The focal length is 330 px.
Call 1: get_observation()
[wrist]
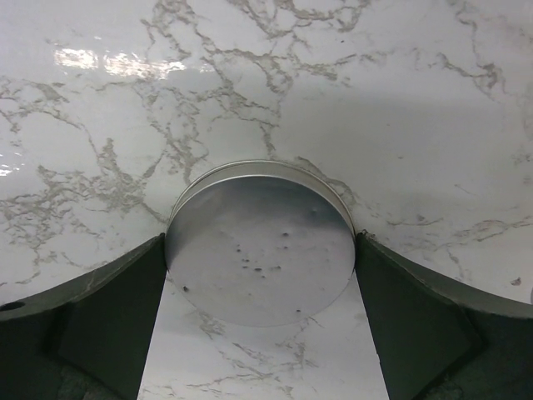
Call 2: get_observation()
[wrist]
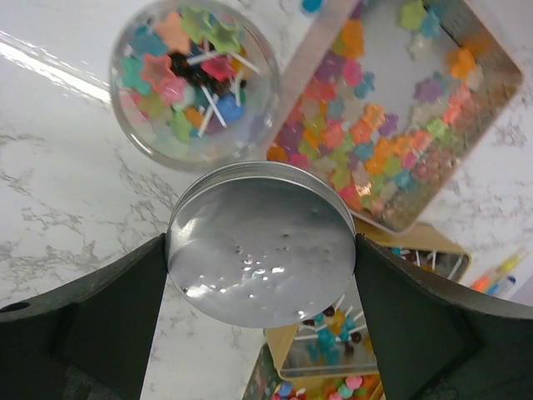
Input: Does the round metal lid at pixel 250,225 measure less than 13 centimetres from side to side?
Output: Yes
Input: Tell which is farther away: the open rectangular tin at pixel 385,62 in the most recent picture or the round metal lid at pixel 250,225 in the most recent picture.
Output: The open rectangular tin
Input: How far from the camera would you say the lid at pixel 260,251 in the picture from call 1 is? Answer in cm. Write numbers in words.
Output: Fourteen centimetres
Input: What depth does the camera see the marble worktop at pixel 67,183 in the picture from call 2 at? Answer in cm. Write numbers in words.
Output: Twenty-five centimetres
